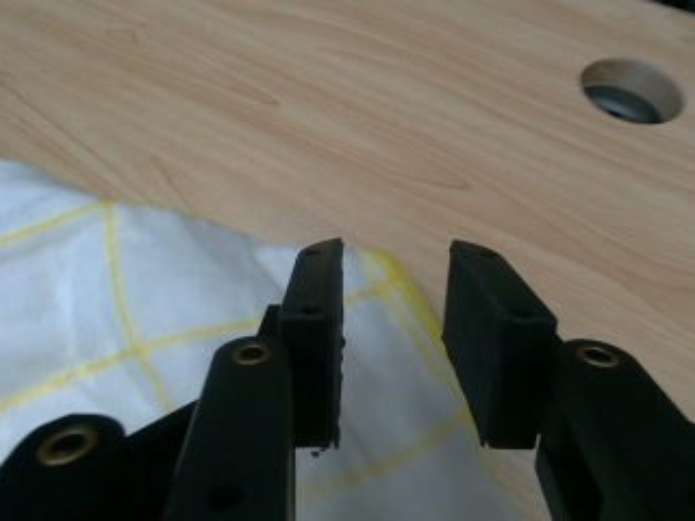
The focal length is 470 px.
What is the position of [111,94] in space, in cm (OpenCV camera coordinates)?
(-11.4, -8.1, 22.8)

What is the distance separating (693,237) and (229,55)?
9.05 inches

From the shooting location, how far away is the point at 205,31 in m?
0.256

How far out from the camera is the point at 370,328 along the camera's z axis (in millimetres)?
165

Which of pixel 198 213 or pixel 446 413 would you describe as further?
pixel 198 213

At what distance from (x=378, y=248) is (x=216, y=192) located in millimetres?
72

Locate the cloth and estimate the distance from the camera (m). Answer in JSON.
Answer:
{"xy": [53, 294], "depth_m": 0.159}

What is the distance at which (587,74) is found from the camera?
0.247 metres

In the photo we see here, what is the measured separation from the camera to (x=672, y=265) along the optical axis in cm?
17.9

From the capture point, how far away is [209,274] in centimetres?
16.0

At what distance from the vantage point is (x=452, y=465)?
0.142 meters

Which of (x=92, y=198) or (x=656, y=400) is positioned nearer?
(x=656, y=400)

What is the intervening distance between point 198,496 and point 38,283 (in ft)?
0.473

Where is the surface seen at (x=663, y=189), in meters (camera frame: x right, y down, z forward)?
(0.134, -0.030, 0.199)

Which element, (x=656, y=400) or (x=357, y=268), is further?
(x=357, y=268)

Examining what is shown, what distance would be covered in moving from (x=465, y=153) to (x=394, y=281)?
0.244ft

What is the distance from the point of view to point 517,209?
0.633 ft

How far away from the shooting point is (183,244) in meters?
0.166
